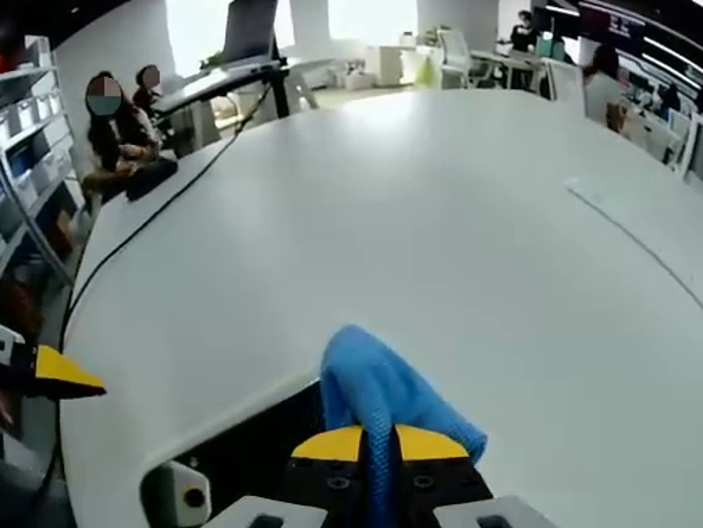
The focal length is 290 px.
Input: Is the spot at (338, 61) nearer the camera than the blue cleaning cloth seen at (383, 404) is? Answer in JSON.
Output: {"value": false}
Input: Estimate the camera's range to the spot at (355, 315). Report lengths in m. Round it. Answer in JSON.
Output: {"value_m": 0.18}
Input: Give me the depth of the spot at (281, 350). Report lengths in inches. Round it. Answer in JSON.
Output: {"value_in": 7}
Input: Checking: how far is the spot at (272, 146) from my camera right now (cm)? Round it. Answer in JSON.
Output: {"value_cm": 40}
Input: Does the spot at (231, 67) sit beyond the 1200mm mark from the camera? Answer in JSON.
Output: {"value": false}
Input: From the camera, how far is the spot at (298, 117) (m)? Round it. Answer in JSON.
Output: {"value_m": 0.50}
